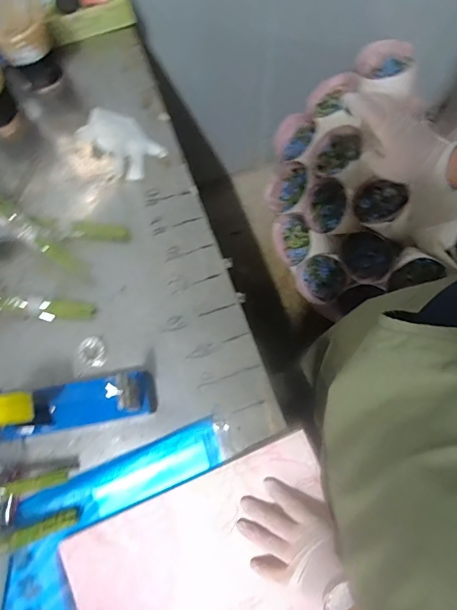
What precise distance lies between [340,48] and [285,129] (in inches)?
13.64

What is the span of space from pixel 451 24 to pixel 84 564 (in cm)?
148.4

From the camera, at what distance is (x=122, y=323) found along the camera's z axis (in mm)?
603

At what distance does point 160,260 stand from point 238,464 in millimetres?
308

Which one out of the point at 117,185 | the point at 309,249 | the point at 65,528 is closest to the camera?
the point at 65,528

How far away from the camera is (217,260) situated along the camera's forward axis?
0.645 meters

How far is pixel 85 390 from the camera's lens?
55.9 cm

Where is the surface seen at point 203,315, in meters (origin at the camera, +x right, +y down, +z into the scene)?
(-0.036, 0.015, 0.616)

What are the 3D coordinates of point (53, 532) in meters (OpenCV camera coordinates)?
(-0.207, 0.268, 0.497)

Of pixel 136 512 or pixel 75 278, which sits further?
pixel 75 278

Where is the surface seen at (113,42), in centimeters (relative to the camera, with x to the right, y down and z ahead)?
(-19.4, -44.3, 71.1)

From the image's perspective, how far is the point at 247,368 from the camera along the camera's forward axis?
0.601 m

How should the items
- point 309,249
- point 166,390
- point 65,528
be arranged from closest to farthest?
point 65,528, point 166,390, point 309,249

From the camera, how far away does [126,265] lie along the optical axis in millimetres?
619

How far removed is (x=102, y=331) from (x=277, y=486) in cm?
31.4

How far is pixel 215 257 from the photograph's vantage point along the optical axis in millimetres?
645

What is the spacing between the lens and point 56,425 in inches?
21.40

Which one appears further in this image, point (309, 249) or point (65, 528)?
point (309, 249)

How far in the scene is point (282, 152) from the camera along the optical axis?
98.4cm

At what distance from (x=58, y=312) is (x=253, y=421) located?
0.317 m

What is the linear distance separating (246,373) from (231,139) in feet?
3.049

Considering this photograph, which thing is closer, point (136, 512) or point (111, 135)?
point (136, 512)

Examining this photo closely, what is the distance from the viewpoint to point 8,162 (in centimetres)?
69.4
